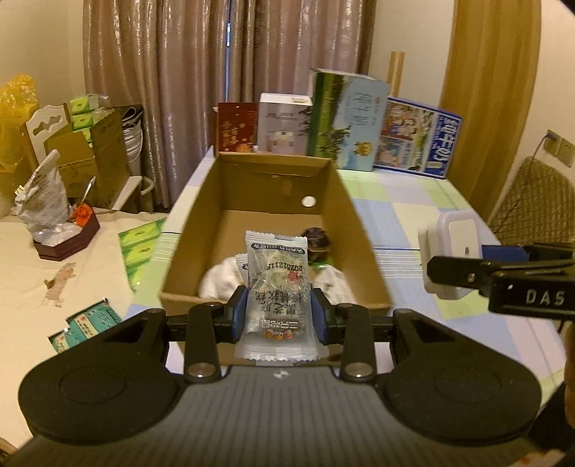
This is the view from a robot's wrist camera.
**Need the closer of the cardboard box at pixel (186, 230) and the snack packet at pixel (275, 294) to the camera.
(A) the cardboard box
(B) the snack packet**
B

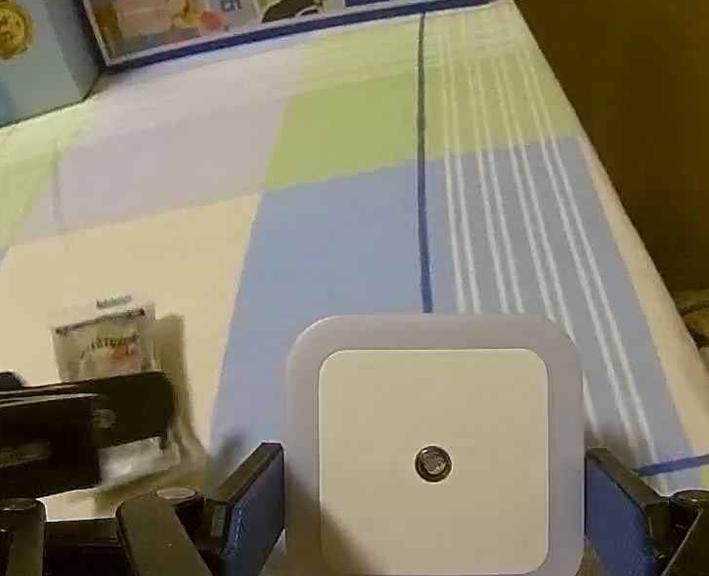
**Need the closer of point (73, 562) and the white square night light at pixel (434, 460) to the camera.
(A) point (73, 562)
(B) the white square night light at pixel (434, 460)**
A

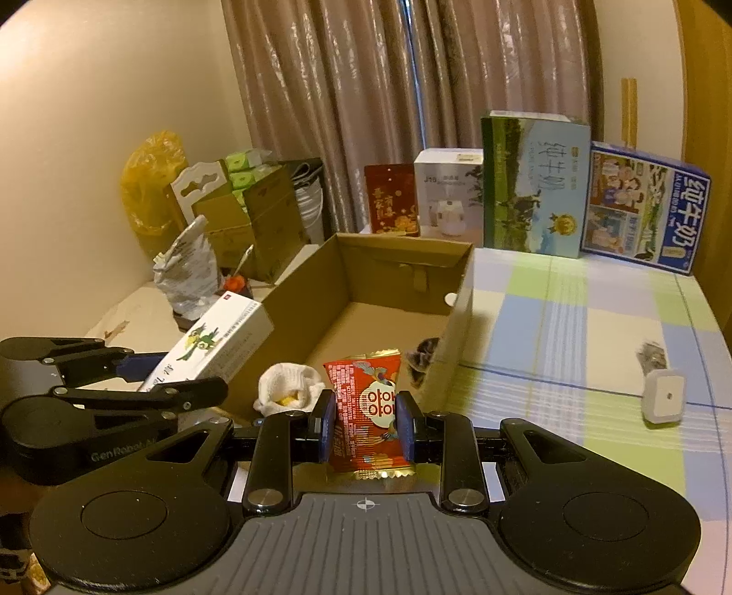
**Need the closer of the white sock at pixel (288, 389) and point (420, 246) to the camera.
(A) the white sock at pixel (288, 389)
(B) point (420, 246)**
A

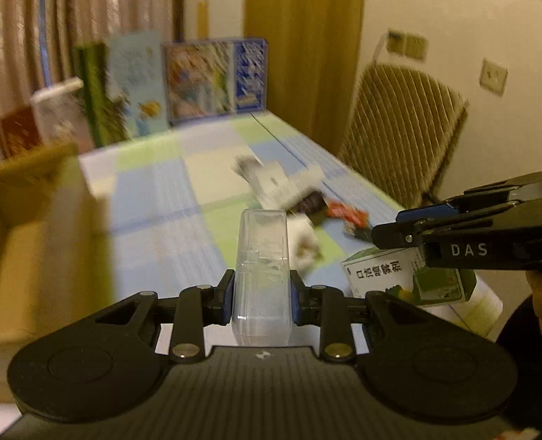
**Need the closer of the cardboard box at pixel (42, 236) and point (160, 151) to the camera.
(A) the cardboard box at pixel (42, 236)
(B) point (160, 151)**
A

